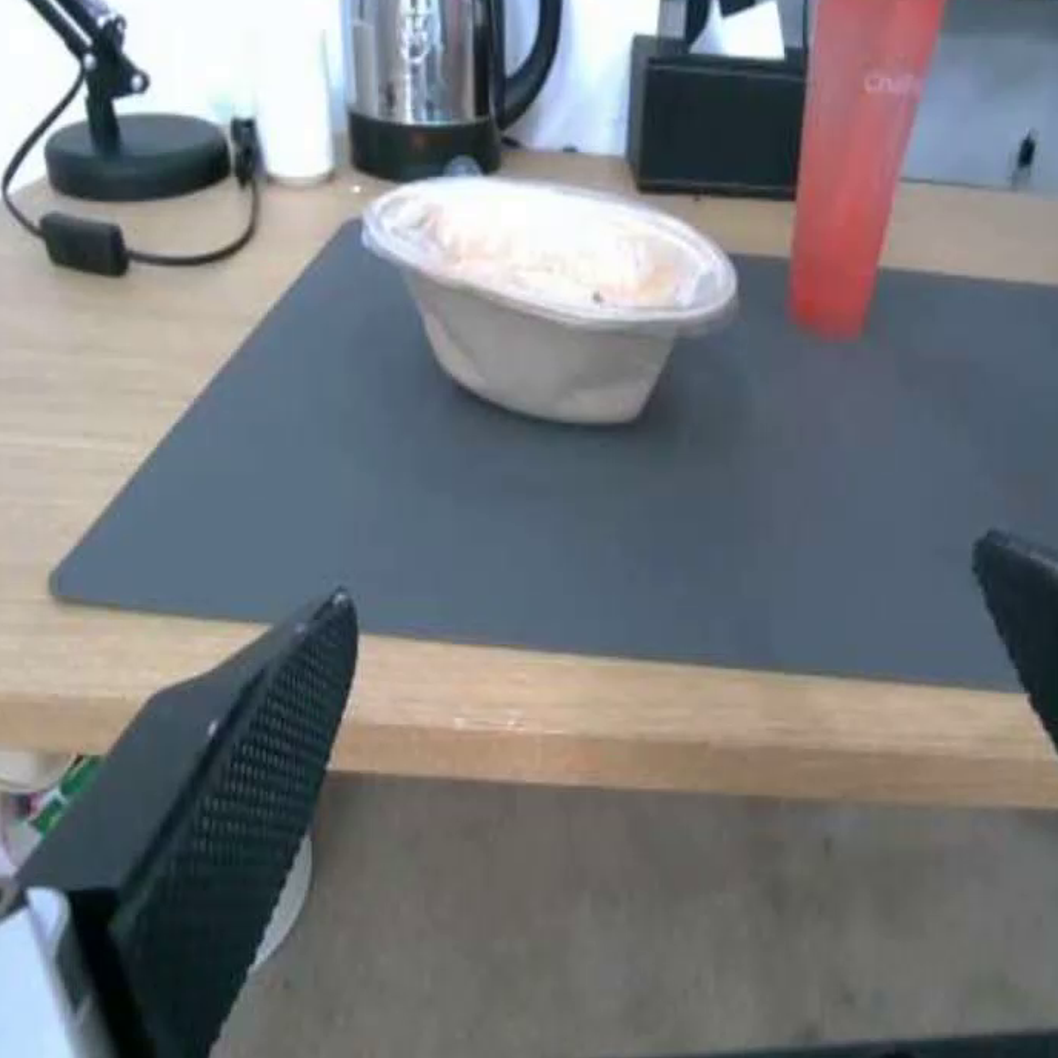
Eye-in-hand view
More than 400 millimetres wide: is that true of the white bowl at (592, 311)? Yes or no? -> No.
How far back from the lens is the white bowl at (592, 311)? -> ~344 millimetres.
Estimate how far from the lens the red cup at (874, 22) is. -> ~429 millimetres.
